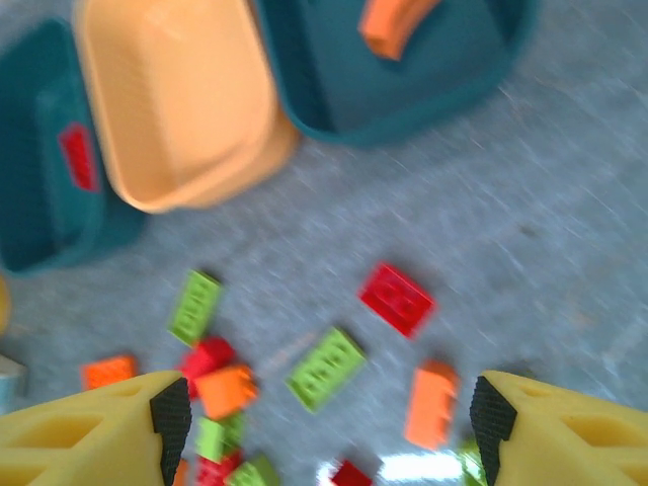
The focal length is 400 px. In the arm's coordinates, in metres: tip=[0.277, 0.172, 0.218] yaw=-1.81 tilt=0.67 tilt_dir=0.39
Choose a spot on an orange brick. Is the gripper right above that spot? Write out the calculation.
Orange brick: pixel (99, 374)
Where the gripper would land: (451, 306)
Offset right in the image ≈ -0.343 m
Offset up in the image ≈ -0.080 m
Image right, in the arm's axes = (cos(yaw), sin(yaw)) = (cos(-1.81), sin(-1.81)) = (-0.237, -0.972)
Image up, in the arm's axes = (-sin(yaw), cos(yaw)) = (0.972, -0.237)
Move = offset right × image right + offset up × image up = -0.343 × (-0.237, -0.972) + (-0.080) × (0.972, -0.237) = (0.004, 0.352) m
New position = tip + move = (0.277, 0.172) + (0.004, 0.352) = (0.281, 0.524) m
Distance to move = √(0.004² + 0.352²) = 0.352 m
Lined up (within 0.02 m)? 0.352 ≥ 0.02, so no
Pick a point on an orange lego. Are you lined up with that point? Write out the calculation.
Orange lego: pixel (435, 387)
Where the gripper would land: (451, 306)
Offset right in the image ≈ -0.007 m
Offset up in the image ≈ -0.049 m
Image right, in the arm's axes = (cos(yaw), sin(yaw)) = (cos(-1.81), sin(-1.81)) = (-0.237, -0.972)
Image up, in the arm's axes = (-sin(yaw), cos(yaw)) = (0.972, -0.237)
Move = offset right × image right + offset up × image up = -0.007 × (-0.237, -0.972) + (-0.049) × (0.972, -0.237) = (-0.046, 0.018) m
New position = tip + move = (0.277, 0.172) + (-0.046, 0.018) = (0.231, 0.190) m
Distance to move = √((-0.046)² + 0.018²) = 0.049 m
Lined up (within 0.02 m)? 0.049 ≥ 0.02, so no
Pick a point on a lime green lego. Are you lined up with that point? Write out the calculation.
Lime green lego: pixel (331, 363)
Where the gripper would land: (451, 306)
Offset right in the image ≈ -0.088 m
Offset up in the image ≈ -0.046 m
Image right, in the arm's axes = (cos(yaw), sin(yaw)) = (cos(-1.81), sin(-1.81)) = (-0.237, -0.972)
Image up, in the arm's axes = (-sin(yaw), cos(yaw)) = (0.972, -0.237)
Move = offset right × image right + offset up × image up = -0.088 × (-0.237, -0.972) + (-0.046) × (0.972, -0.237) = (-0.024, 0.096) m
New position = tip + move = (0.277, 0.172) + (-0.024, 0.096) = (0.253, 0.268) m
Distance to move = √((-0.024)² + 0.096²) = 0.099 m
Lined up (within 0.02 m)? 0.099 ≥ 0.02, so no
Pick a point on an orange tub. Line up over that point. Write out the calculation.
Orange tub: pixel (194, 129)
Where the gripper would land: (451, 306)
Offset right in the image ≈ -0.233 m
Offset up in the image ≈ 0.160 m
Image right, in the arm's axes = (cos(yaw), sin(yaw)) = (cos(-1.81), sin(-1.81)) = (-0.237, -0.972)
Image up, in the arm's axes = (-sin(yaw), cos(yaw)) = (0.972, -0.237)
Move = offset right × image right + offset up × image up = -0.233 × (-0.237, -0.972) + 0.160 × (0.972, -0.237) = (0.211, 0.189) m
New position = tip + move = (0.277, 0.172) + (0.211, 0.189) = (0.488, 0.361) m
Distance to move = √(0.211² + 0.189²) = 0.283 m
Lined up already (within 0.02 m)? 0.283 ≥ 0.02, so no
